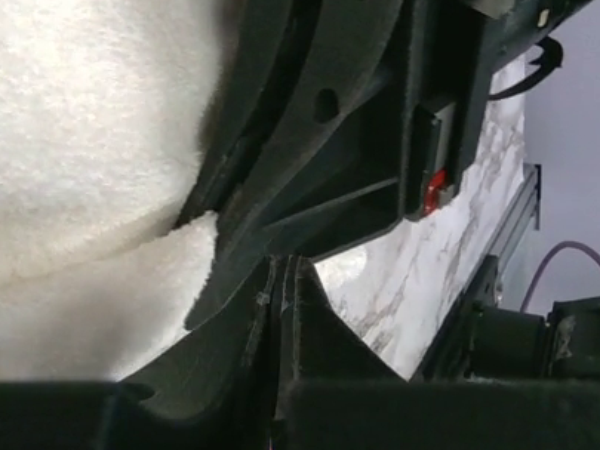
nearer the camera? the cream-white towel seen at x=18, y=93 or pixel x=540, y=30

Should be the cream-white towel seen at x=18, y=93.

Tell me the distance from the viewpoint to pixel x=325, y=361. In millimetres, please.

It's roughly 85 millimetres from the lens.

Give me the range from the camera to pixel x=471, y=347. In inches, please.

Estimated at 21.3 inches.

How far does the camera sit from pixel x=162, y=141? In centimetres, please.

Roughly 18.1 centimetres.

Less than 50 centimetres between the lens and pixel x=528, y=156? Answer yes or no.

no

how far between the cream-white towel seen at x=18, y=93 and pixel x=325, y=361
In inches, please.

Roughly 3.9 inches in a straight line.

